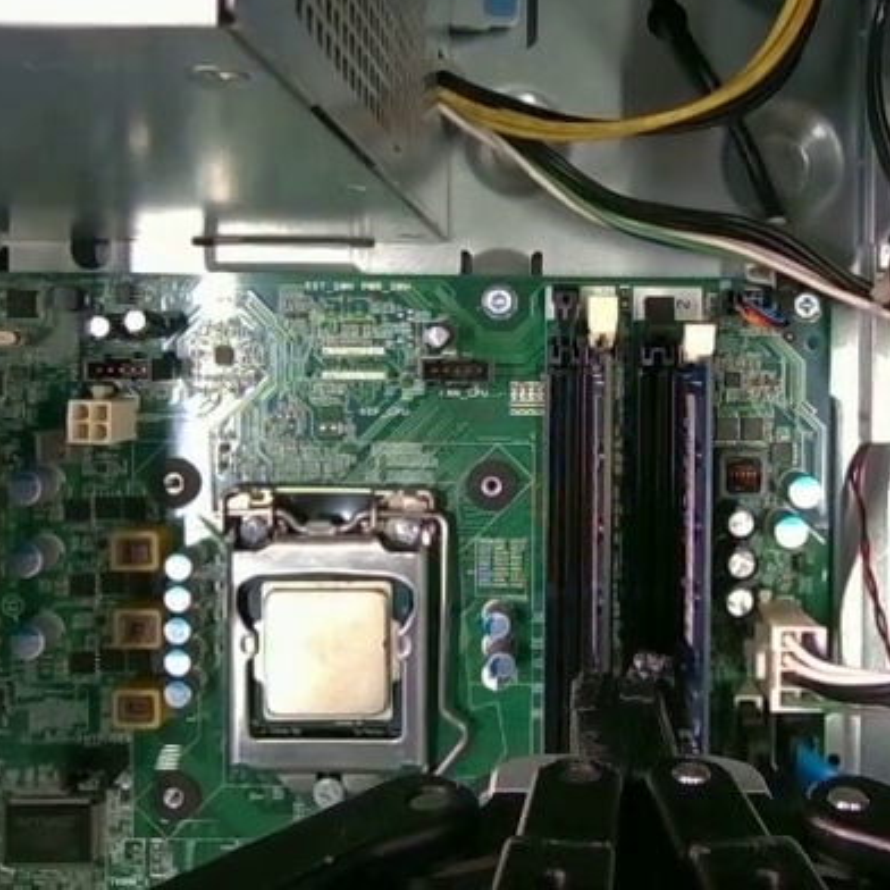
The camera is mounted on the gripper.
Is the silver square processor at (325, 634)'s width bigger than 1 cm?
yes
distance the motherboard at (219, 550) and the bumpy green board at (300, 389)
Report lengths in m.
roughly 0.043 m
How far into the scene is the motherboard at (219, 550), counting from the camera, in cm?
Roughly 21.2 cm from the viewpoint.
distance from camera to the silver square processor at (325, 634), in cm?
About 20.8 cm from the camera.
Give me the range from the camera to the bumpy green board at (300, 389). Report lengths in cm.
Roughly 21.3 cm from the viewpoint.
